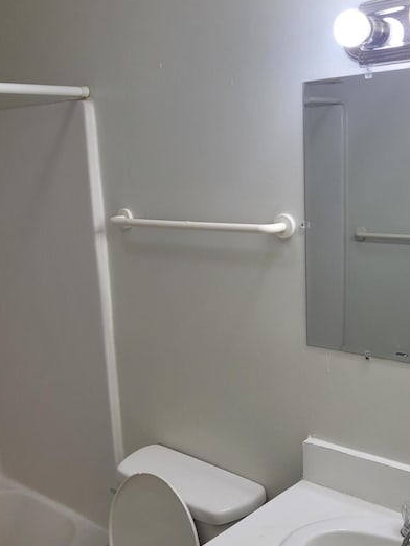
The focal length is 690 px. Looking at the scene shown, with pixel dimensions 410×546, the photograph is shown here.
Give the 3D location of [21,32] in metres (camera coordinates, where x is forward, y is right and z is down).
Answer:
(2.27, -0.58, -0.76)

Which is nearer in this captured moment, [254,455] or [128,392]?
[254,455]

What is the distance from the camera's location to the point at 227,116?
1752 millimetres

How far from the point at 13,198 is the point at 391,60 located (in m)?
1.46

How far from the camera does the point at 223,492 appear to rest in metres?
1.82

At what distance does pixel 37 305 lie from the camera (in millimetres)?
2440

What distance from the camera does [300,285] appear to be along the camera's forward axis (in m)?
1.68

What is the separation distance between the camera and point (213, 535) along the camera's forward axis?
5.83ft

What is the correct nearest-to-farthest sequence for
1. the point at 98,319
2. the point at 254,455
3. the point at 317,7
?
the point at 317,7
the point at 254,455
the point at 98,319

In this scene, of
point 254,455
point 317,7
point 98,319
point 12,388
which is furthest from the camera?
point 12,388

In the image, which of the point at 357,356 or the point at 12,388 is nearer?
the point at 357,356

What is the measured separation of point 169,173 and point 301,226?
0.45m

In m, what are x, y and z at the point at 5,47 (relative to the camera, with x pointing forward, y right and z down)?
(2.35, -0.65, -0.74)

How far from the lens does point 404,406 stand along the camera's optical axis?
1.53 metres

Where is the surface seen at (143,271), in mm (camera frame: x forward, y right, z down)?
(2063, -181, -3)

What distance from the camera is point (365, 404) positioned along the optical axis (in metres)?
1.60

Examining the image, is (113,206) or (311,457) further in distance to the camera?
(113,206)

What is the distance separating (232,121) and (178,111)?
0.19 metres

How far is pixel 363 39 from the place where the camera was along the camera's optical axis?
140cm

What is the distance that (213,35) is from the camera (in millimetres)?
1751

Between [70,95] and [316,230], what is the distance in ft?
2.87

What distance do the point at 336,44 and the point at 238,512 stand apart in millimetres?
1143

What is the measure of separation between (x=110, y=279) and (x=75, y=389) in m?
0.45
